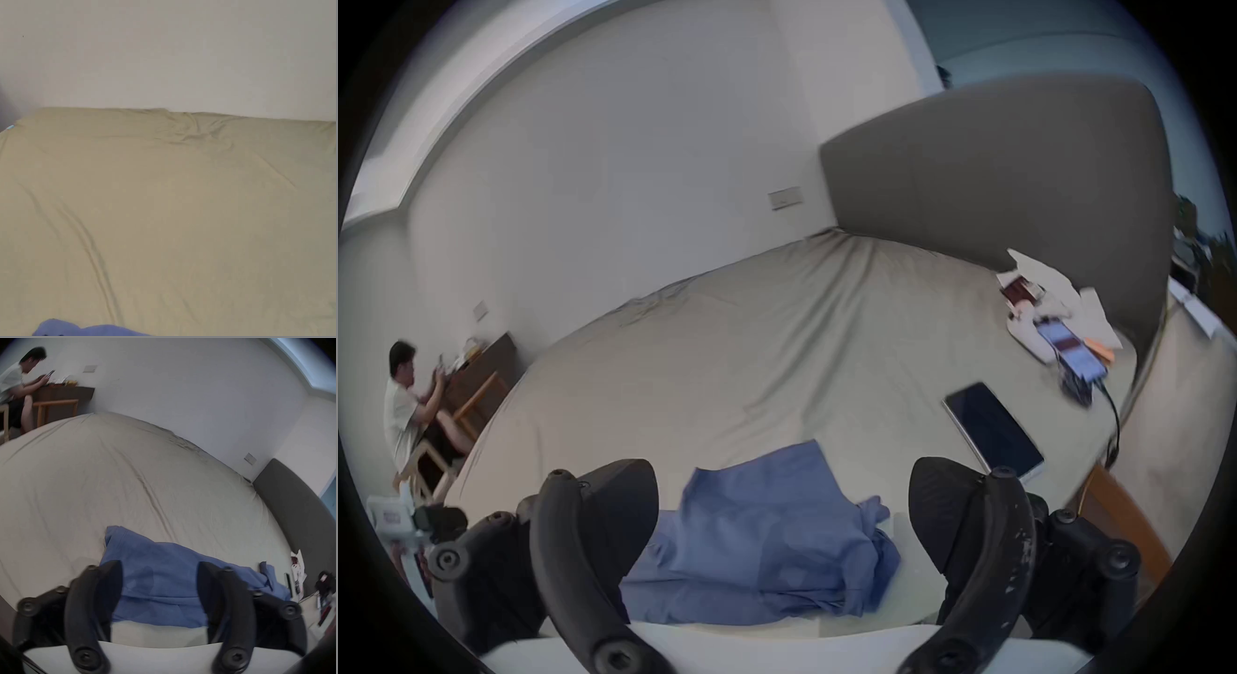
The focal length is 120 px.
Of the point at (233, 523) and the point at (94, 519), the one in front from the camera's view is the point at (94, 519).
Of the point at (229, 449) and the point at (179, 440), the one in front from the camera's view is the point at (179, 440).
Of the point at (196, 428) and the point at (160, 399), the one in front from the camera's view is the point at (160, 399).
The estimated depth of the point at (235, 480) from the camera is 103.7cm.
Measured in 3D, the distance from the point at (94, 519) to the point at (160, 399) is 130.9cm.
